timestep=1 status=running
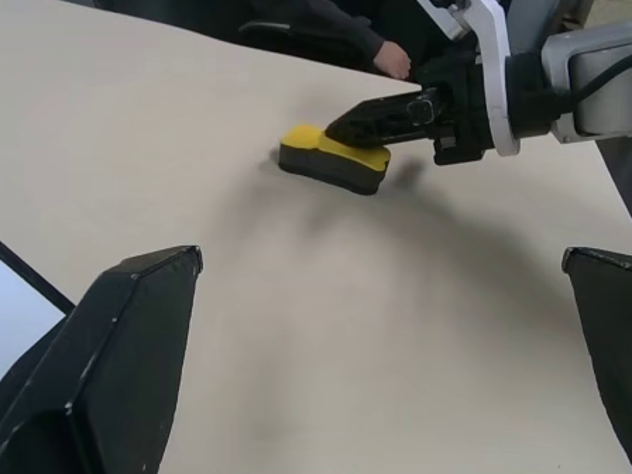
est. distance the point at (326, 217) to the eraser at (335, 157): 4.6 cm
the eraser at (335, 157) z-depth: 38.5 cm
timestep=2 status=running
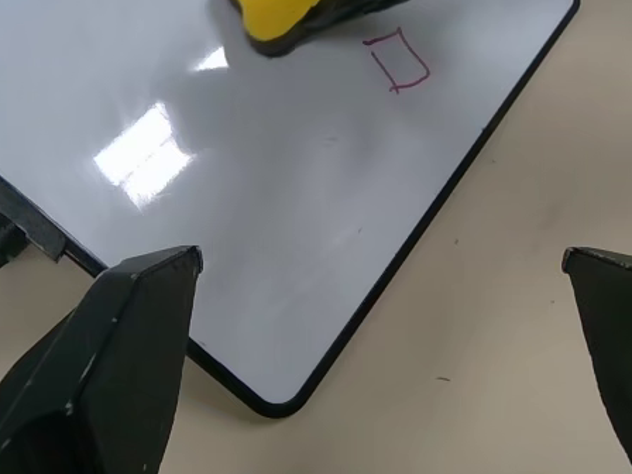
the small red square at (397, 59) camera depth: 23.3 cm
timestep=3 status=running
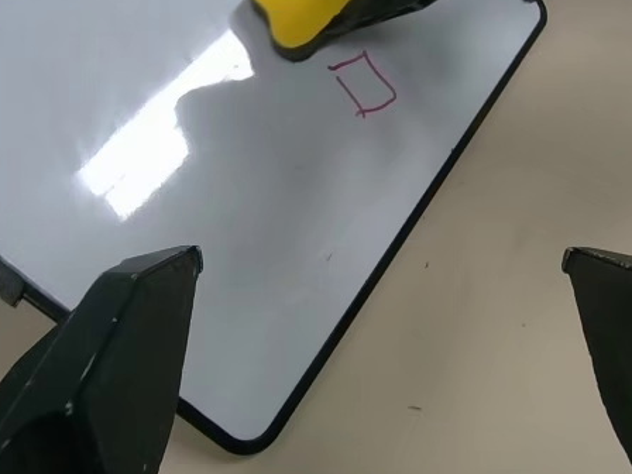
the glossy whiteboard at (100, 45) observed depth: 19.1 cm
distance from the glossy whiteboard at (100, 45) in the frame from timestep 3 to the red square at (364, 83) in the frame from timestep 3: 10.2 cm
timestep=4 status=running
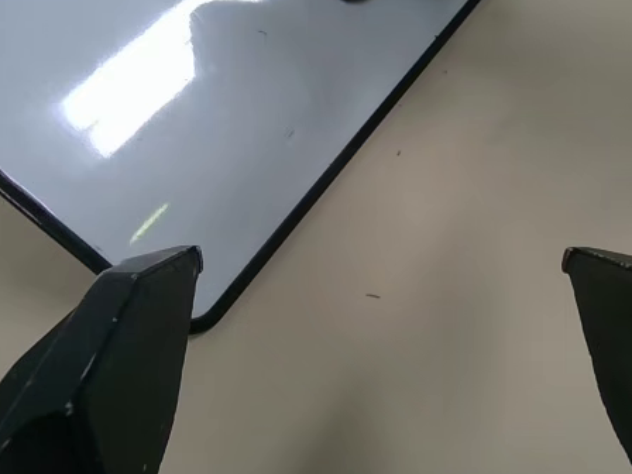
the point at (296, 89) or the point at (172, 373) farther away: the point at (296, 89)
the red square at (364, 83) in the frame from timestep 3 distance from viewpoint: 23.0 cm
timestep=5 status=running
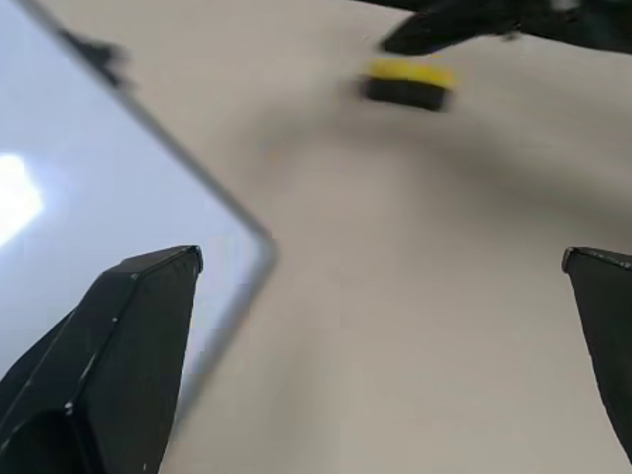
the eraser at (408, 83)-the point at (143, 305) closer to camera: the point at (143, 305)
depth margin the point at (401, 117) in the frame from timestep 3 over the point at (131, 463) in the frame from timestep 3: 16.3 cm
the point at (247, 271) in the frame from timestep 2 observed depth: 19.3 cm
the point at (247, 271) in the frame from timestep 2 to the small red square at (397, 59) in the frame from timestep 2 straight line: 11.2 cm
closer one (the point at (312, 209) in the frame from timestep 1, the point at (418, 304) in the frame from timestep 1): the point at (418, 304) in the frame from timestep 1
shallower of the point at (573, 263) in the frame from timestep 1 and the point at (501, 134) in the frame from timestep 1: the point at (573, 263) in the frame from timestep 1
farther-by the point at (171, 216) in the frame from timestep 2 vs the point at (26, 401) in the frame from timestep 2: 12.5 cm
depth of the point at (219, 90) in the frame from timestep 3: 20.4 cm
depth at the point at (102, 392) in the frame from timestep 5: 6.4 cm
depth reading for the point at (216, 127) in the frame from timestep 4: 16.9 cm
